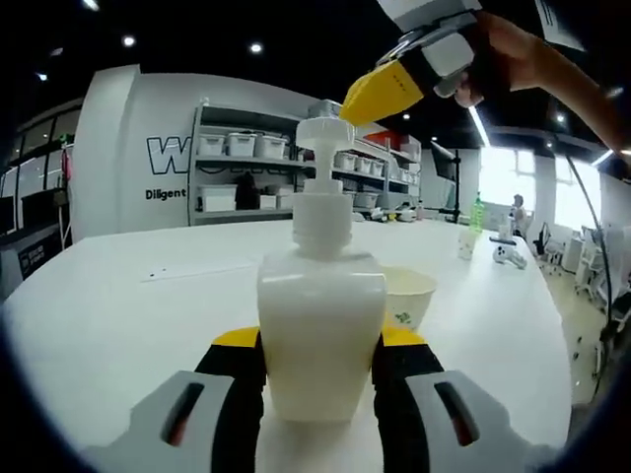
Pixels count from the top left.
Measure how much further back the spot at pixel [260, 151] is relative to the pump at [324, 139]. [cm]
211.6 centimetres

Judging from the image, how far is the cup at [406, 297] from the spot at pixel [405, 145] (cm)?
498.8 centimetres

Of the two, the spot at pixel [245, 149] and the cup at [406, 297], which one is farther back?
The spot at pixel [245, 149]

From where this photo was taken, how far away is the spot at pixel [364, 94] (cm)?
10.1 centimetres

